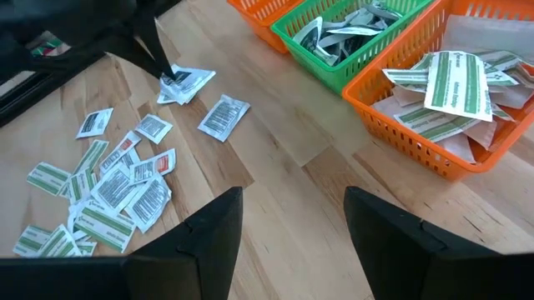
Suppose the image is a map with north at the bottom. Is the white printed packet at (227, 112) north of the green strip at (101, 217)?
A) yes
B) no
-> B) no
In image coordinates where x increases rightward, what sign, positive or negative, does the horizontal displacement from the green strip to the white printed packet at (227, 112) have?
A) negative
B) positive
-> B) positive
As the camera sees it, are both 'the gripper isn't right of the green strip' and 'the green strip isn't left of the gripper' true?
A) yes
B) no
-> B) no
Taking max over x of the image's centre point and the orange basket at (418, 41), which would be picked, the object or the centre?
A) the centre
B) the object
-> B) the object
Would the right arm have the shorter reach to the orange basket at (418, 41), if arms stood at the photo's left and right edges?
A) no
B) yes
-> B) yes
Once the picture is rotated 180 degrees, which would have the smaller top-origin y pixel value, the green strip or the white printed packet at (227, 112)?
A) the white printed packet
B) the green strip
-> B) the green strip
